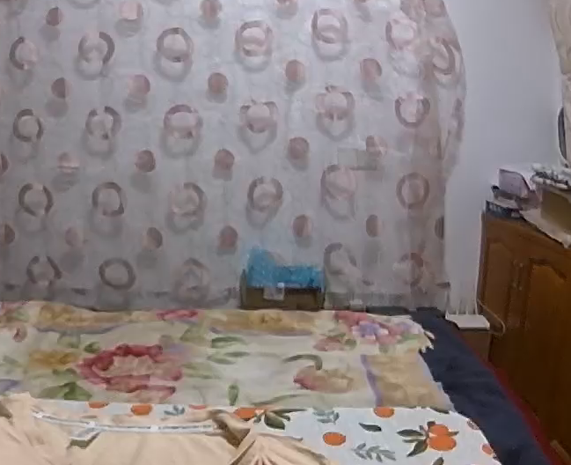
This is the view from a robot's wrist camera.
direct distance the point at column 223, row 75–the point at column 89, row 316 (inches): 45.0
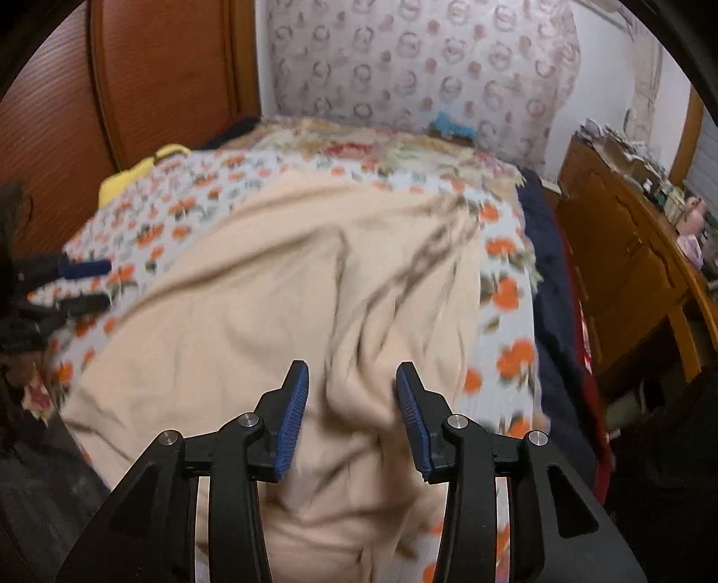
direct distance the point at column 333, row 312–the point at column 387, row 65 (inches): 82.0
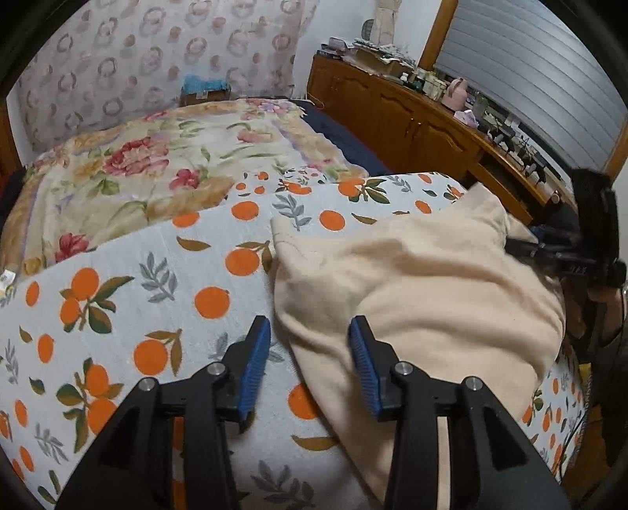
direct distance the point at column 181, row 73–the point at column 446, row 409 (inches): 76.4
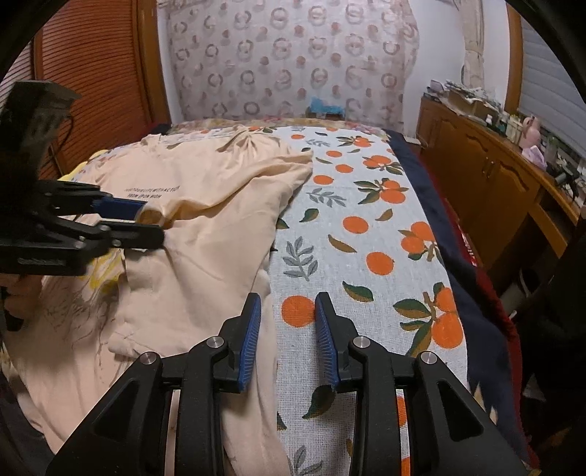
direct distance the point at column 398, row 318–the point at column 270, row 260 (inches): 3.6
